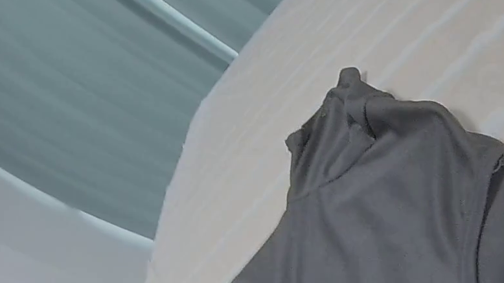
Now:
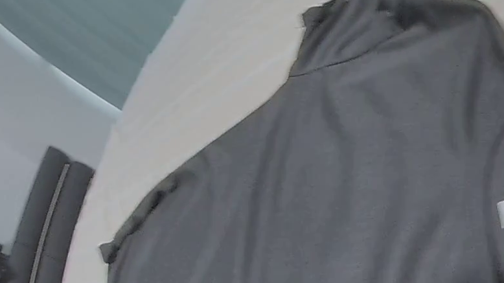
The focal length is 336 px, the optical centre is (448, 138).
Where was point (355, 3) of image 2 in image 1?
[331, 117]
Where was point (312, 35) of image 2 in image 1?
[300, 159]
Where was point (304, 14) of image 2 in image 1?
[288, 140]
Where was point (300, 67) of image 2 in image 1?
[297, 191]
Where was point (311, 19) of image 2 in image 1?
[296, 143]
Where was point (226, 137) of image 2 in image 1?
[248, 269]
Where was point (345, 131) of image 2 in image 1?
[346, 251]
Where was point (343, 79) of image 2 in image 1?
[335, 199]
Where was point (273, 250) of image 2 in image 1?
out of view
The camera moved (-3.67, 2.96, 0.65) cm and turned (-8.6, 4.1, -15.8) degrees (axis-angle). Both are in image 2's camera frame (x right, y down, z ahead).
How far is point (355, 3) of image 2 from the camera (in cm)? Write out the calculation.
Same point in image 1: (331, 117)
Lens distortion: too large to triangulate
Depth ≈ 32.4 cm
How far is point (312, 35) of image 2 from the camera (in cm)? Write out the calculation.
Same point in image 1: (300, 159)
Lens distortion: too large to triangulate
Depth ≈ 31.9 cm
